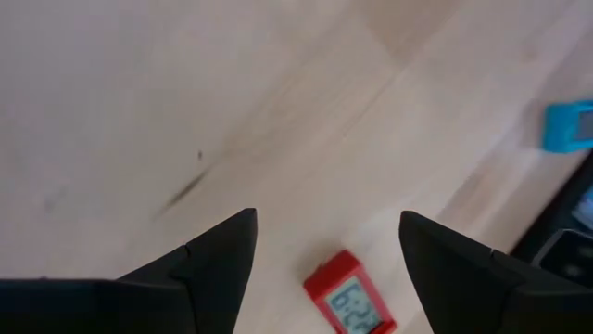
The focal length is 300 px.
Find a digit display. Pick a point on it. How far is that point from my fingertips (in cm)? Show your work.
Where the fingertips would meet: pixel (327, 222), depth: about 11.0 cm
Digit display: pixel (348, 301), depth: about 18.0 cm
Ahead = object depth - fingertip depth = 18.0 - 11.0 = 7.0 cm
Right of the fingertips: about 2.0 cm
Down from the fingertips: about 6.0 cm
Total distance = sqrt(ahead^2 + right^2 + down^2) = sqrt(7.0^2 + 2.0^2 + 6.0^2) = 9.4 cm
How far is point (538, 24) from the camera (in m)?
0.201
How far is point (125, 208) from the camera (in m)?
0.131
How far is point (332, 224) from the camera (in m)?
0.173
